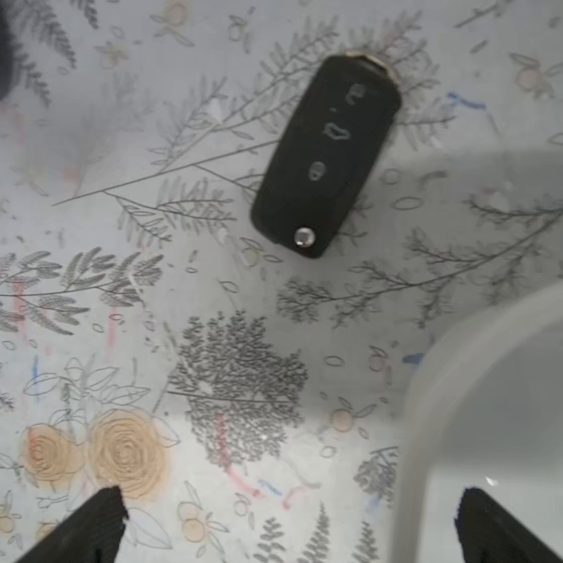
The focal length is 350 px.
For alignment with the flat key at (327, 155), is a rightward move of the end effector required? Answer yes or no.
yes

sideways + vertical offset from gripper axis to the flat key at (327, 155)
In the gripper's frame, pointing the fingers straight at the flat key at (327, 155) calls for a shift of 1.2 centimetres to the right and 7.9 centimetres up.

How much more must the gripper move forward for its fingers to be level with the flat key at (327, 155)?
Ignoring sideways offset, the flat key at (327, 155) is ahead of the fingertips along the tool axis by 6.7 centimetres.

